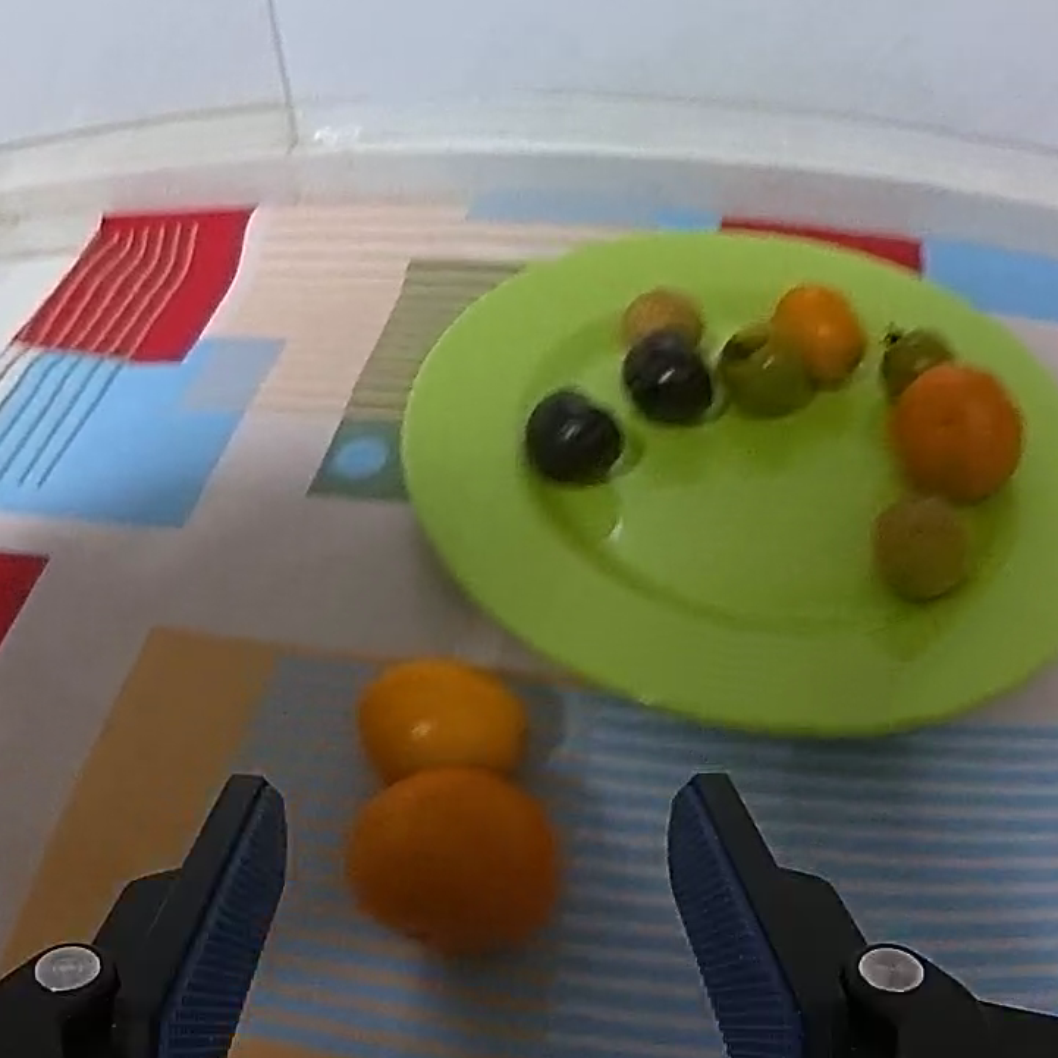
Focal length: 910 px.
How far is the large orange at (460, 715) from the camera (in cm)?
20.0
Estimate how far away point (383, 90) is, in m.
0.353
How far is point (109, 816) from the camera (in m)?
0.207
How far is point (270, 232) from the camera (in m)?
0.372
